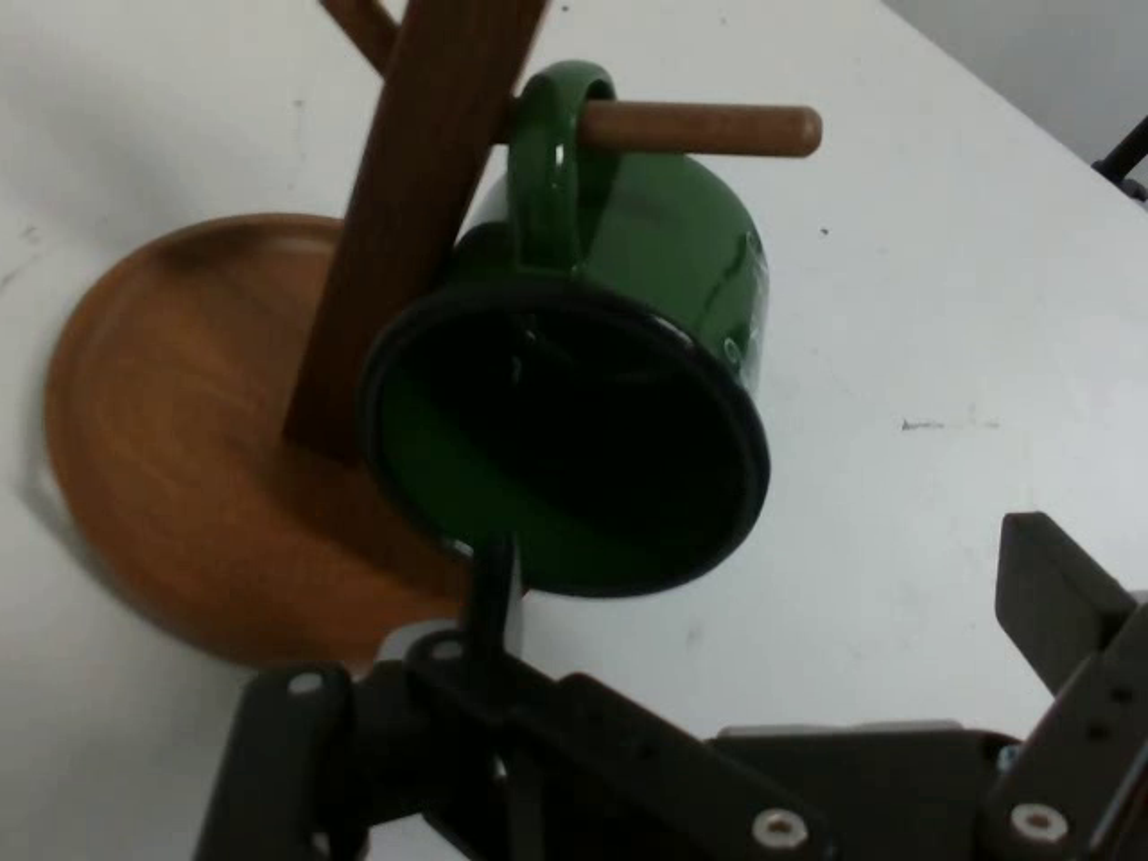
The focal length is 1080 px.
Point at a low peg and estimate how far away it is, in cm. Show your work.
Location: (700, 128)
Edge pixels: (580, 127), (822, 132)
Apparent size = √((822 − 580)² + (132 − 127)²) = 242 px
True size ≈ 4.5 cm
Distance from the camera = focal length × true size / apparent size = 1080 × 4.5 / 242 = 20.1 cm
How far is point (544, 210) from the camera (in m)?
0.206
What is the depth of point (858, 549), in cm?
37.7
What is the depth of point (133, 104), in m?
0.360
